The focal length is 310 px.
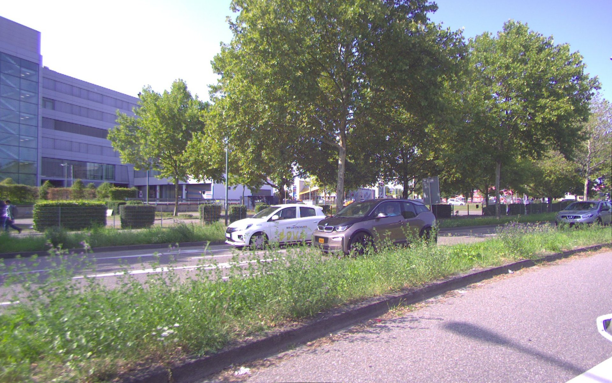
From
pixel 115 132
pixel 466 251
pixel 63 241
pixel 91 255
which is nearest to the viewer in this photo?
pixel 466 251

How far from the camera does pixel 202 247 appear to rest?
34.5 ft

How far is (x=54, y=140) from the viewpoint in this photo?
202ft

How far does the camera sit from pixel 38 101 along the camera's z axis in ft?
177

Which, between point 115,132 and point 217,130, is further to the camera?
point 115,132

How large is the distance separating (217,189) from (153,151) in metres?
38.7

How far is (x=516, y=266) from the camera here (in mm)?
6675

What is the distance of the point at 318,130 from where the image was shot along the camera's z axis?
20.8 m

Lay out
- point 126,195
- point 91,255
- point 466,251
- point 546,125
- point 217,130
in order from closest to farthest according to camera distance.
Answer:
point 466,251 → point 91,255 → point 217,130 → point 546,125 → point 126,195

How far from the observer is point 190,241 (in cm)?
1149

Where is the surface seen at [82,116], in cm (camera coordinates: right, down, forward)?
(-4743, -1568, 6593)

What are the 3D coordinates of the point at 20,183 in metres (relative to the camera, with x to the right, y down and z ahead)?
(-29.08, -1.03, 31.69)

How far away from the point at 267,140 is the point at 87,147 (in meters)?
65.5

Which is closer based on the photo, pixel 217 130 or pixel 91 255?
pixel 91 255

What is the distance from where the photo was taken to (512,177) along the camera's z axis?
39.2 meters

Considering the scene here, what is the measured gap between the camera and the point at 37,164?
176 feet

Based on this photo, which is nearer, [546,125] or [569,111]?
[569,111]

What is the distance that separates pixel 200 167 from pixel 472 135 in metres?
22.7

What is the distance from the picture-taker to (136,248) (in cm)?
1030

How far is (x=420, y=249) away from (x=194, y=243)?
8.34 metres

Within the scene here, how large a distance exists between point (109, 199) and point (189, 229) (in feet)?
96.8

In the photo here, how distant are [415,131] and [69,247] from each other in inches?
674

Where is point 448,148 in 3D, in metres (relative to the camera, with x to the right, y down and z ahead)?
(10.56, -3.28, 23.69)
